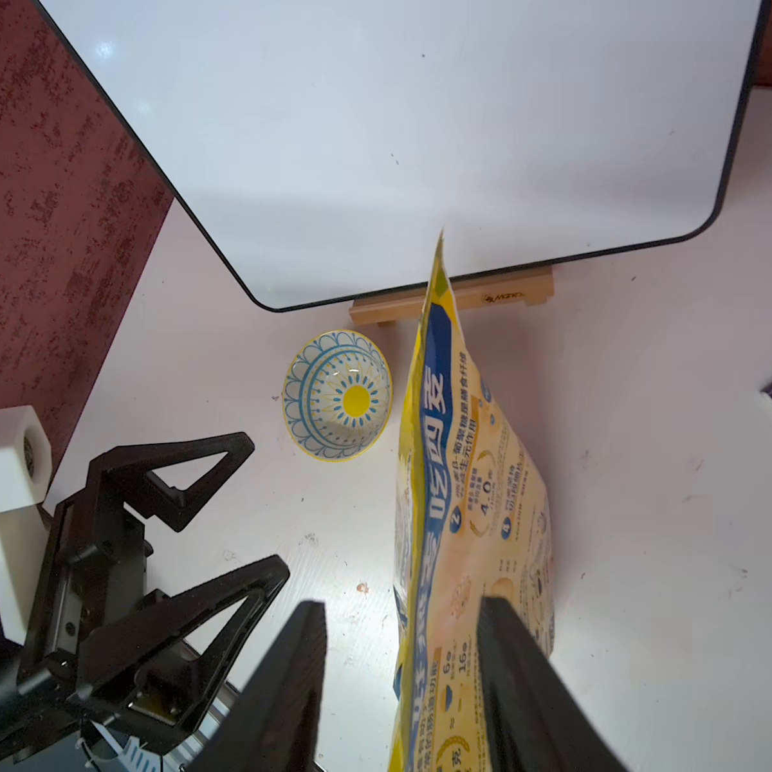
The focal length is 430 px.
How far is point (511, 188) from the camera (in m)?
0.329
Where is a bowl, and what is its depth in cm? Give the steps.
Location: (338, 395)
Edge pixels: (282, 395), (392, 395)
Apparent size = 392 - 282 = 110 px
True size ≈ 11.2 cm
Distance = focal length · true size / apparent size = 430 · 11.2 / 110 = 43.8 cm
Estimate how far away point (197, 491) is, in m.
0.281
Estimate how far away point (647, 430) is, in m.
0.372
